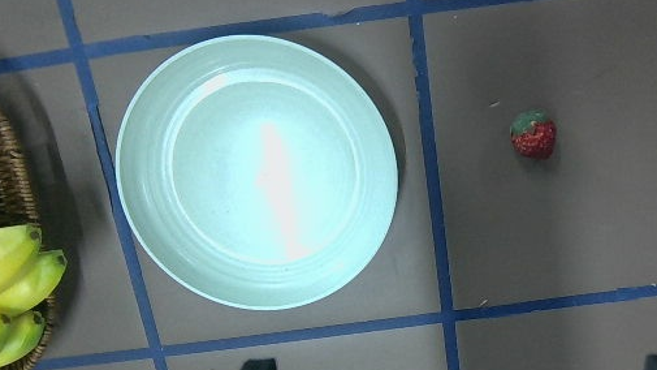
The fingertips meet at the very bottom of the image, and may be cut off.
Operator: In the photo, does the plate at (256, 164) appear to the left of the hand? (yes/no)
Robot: Yes
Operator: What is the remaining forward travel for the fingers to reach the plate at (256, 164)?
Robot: The plate at (256, 164) is 29.4 centimeters ahead.
